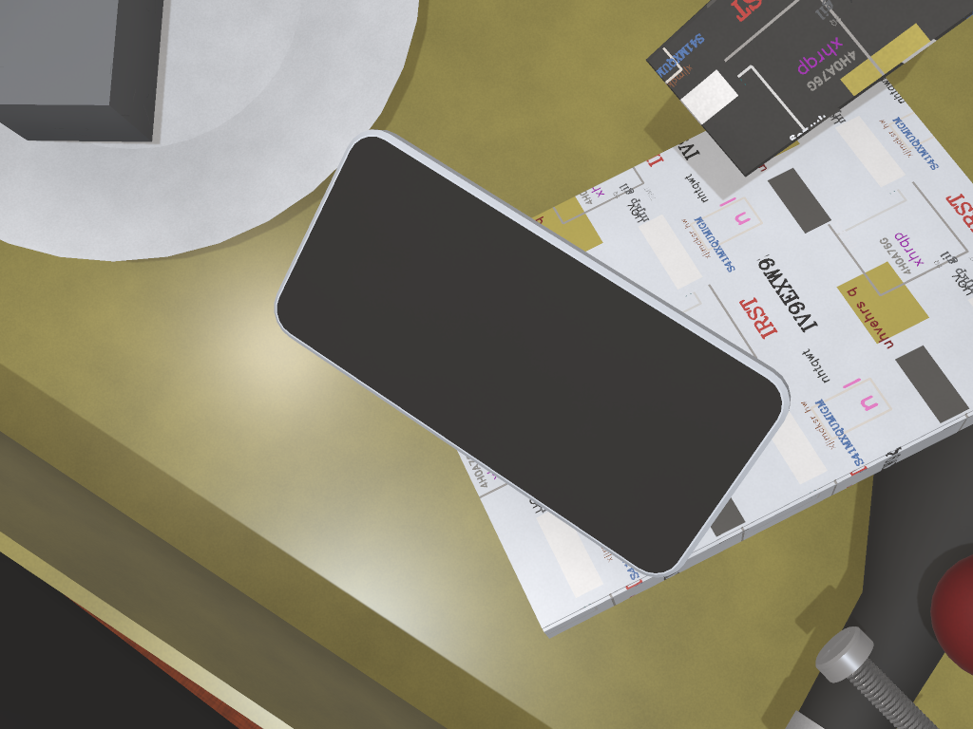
Which one is farther, camera-wise: the spot at pixel 957,323 or the spot at pixel 326,630?
Answer:
The spot at pixel 326,630 is further.
Checking: how far is the spot at pixel 842,400 from my camera right now?
Answer:
33.8 cm or so.
What's the distance from my viewpoint to the phone at 528,353?
Answer:
31.9 cm.
Measure the straight-line distance from the phone at 528,353 to the spot at pixel 849,582.
Answer:
17.6 cm or so.
Does the spot at pixel 551,359 fall at a range of less than 60 cm from the camera? Reply YES or NO.
Answer:
YES
